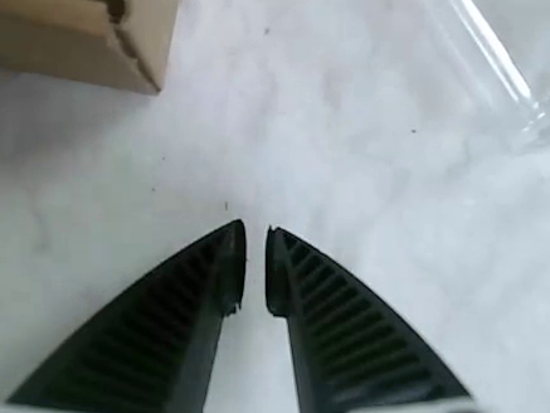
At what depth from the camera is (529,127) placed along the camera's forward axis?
18.8cm

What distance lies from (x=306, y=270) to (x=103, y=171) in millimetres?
80

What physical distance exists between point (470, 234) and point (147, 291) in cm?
11.1

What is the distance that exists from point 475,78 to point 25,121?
14.3cm

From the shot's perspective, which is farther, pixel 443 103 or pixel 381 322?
pixel 443 103

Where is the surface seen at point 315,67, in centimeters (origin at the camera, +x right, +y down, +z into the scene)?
(1.3, -4.4, 17.7)

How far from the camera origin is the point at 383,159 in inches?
7.05

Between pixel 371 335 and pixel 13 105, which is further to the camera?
pixel 13 105

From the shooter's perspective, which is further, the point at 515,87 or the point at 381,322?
the point at 515,87

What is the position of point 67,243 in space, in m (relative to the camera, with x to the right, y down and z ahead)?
(-0.061, 0.011, 0.170)

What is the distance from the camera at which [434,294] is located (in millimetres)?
181

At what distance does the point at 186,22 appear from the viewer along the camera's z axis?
17.4 cm

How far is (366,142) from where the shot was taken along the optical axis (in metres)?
0.179

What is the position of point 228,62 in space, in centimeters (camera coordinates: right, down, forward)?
(-1.4, -4.5, 17.5)

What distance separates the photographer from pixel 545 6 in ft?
0.614

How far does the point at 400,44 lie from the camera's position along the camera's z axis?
7.09 inches

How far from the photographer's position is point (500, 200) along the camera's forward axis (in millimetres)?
183

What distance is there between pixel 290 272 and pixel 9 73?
0.356 feet

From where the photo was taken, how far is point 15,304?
0.168 metres

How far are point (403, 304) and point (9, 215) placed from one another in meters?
0.122

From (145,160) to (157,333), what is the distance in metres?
0.081
